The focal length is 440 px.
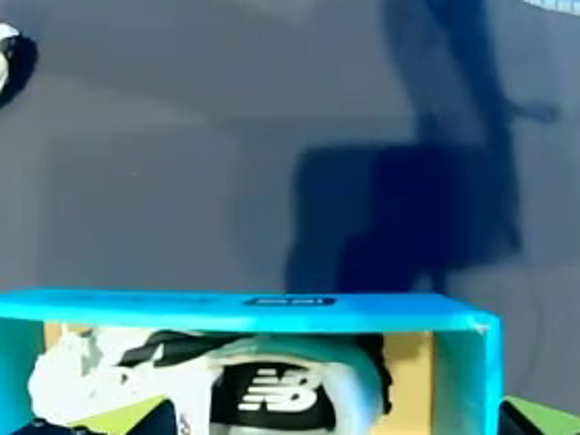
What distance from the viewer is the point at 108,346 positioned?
11.67 inches

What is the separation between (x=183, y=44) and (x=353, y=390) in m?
0.332

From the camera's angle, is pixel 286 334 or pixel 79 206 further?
pixel 79 206

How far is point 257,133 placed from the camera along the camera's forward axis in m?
0.362

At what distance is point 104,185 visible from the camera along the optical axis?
0.378 meters

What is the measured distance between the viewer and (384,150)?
346mm

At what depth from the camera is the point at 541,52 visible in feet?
1.101

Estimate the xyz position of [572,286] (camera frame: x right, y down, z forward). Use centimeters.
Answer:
(23.6, 5.7, 31.0)

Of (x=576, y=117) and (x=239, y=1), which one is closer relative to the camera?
(x=576, y=117)

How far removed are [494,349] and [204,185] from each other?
26.1 centimetres

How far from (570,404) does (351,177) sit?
278 millimetres

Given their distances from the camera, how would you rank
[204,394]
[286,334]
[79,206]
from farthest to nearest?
[79,206] → [286,334] → [204,394]

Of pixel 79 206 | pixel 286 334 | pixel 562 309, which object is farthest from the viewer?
pixel 79 206

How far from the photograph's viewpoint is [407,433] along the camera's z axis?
1.027 feet

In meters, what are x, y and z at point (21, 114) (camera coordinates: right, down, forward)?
(-0.294, -0.113, 0.404)

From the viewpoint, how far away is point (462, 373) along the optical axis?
23.4 cm

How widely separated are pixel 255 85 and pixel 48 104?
8.90 inches

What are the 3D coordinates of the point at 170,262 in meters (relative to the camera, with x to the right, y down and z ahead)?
(-0.101, 0.037, 0.360)

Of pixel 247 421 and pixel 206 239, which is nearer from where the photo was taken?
pixel 247 421

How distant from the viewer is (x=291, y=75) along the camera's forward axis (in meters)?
0.364

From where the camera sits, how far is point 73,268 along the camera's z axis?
14.72 inches

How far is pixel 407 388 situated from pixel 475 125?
22.3 centimetres
